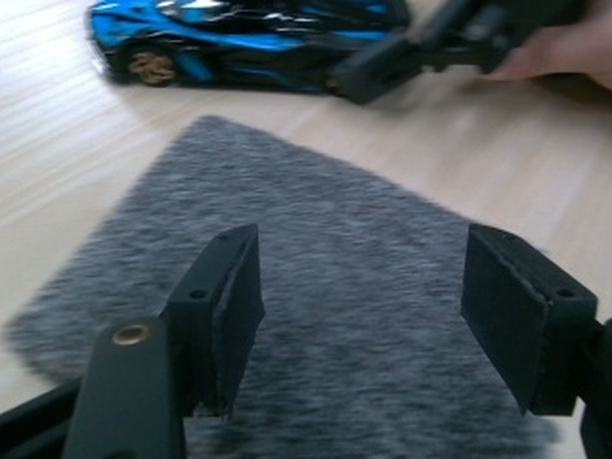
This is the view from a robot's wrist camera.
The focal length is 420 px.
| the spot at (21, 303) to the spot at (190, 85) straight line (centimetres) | 11.7 |
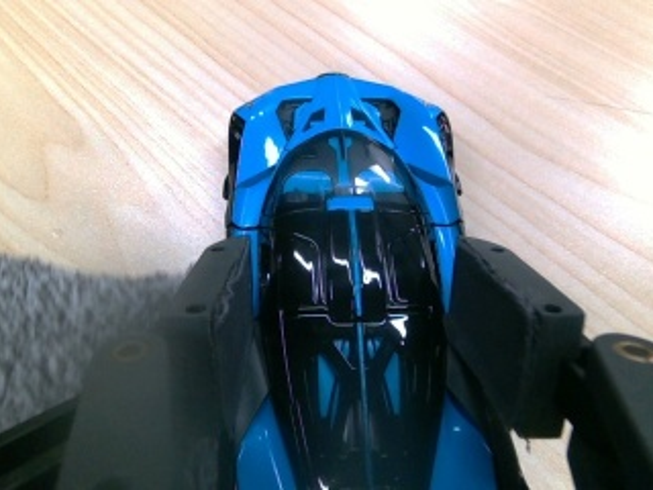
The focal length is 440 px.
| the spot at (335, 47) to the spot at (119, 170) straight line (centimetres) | 9.6 |
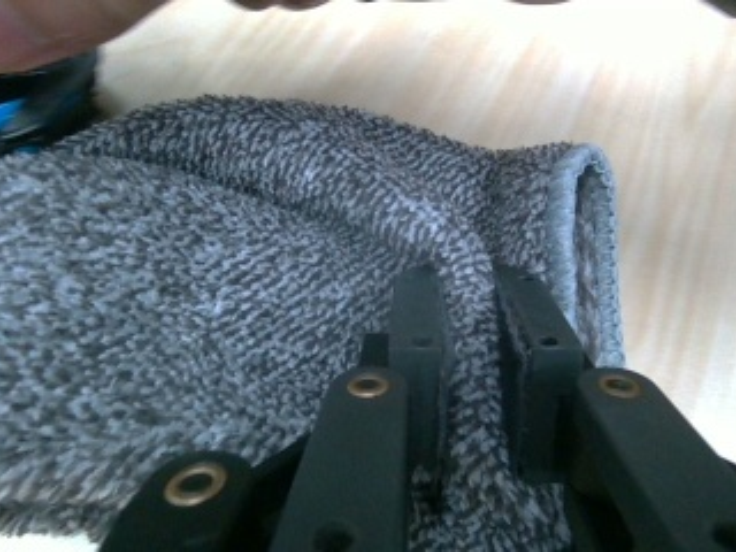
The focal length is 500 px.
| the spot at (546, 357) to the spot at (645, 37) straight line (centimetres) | 18.8 |
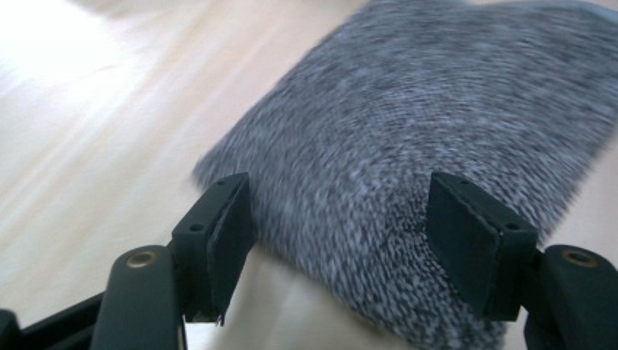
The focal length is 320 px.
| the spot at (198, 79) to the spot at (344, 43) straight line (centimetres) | 7.3 |
